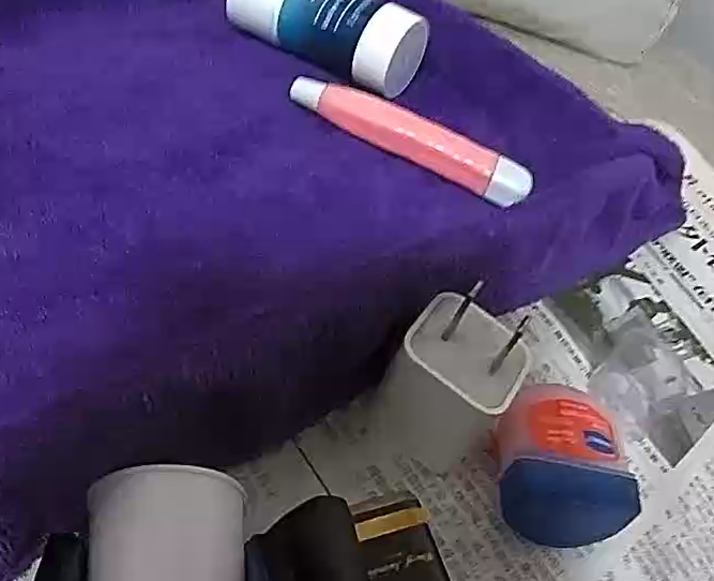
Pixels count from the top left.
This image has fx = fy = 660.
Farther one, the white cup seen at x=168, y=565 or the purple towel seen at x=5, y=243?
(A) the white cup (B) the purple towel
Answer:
(B)
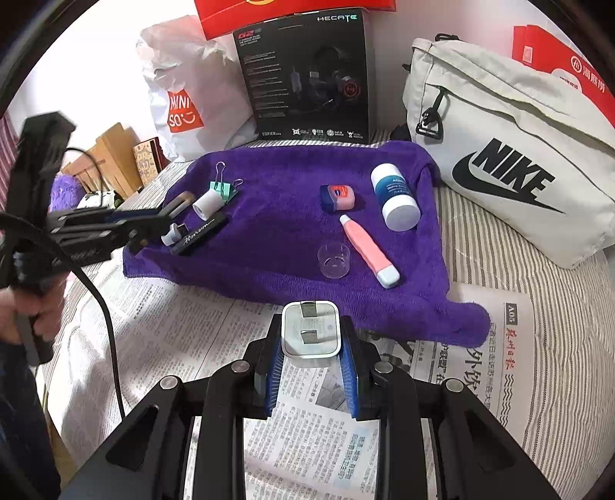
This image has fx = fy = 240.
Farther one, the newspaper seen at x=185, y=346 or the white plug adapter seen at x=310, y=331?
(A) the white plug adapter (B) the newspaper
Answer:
(B)
